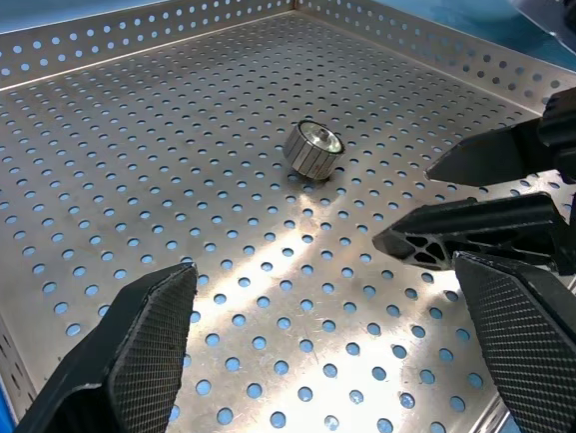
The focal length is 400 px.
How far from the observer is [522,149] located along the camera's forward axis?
0.202m

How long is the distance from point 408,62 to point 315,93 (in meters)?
0.129

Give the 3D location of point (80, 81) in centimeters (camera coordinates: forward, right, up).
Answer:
(33.5, -17.7, 11.6)

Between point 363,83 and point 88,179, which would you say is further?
point 363,83

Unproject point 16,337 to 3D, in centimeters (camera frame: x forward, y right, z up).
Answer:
(17.9, -12.4, -5.5)

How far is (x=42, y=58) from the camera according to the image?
33.1 cm

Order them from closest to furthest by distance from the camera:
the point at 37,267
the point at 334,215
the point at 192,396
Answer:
the point at 192,396 → the point at 37,267 → the point at 334,215

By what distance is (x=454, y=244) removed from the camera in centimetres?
16.4

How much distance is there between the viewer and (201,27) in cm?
40.8

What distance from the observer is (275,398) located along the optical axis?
6.71 inches

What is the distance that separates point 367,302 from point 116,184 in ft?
0.566

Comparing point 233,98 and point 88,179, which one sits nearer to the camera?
point 88,179

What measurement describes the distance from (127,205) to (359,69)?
0.858 feet

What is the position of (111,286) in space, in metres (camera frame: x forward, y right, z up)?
(0.203, -0.090, -0.036)

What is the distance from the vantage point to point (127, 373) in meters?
0.065

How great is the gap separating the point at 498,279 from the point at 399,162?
21.5cm

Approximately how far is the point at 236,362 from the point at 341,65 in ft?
1.016

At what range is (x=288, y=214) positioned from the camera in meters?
0.245

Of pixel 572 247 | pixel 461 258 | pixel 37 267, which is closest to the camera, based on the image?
pixel 461 258

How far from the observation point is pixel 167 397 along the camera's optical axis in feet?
0.265

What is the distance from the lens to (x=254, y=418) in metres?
0.164

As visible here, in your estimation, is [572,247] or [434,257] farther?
[434,257]

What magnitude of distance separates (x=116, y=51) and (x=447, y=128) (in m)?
0.307
